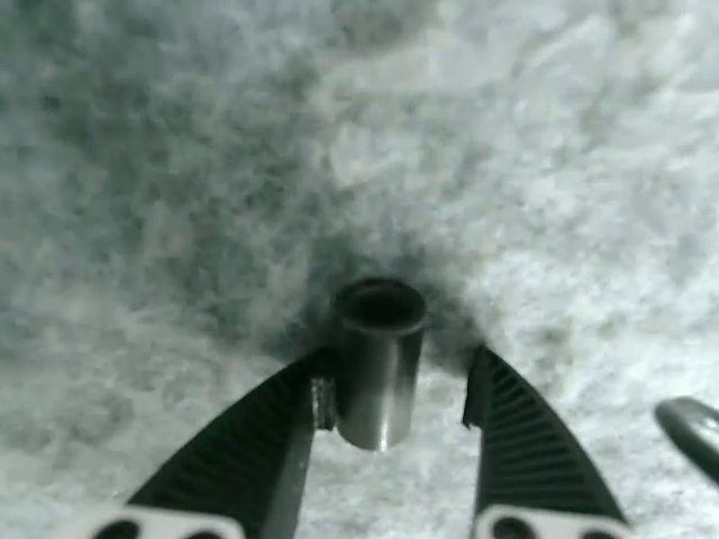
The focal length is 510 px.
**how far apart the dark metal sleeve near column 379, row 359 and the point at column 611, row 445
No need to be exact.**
I'd say 91 mm.

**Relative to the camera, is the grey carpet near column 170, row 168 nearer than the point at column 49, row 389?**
yep

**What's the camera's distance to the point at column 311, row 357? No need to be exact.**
Roughly 108 mm.

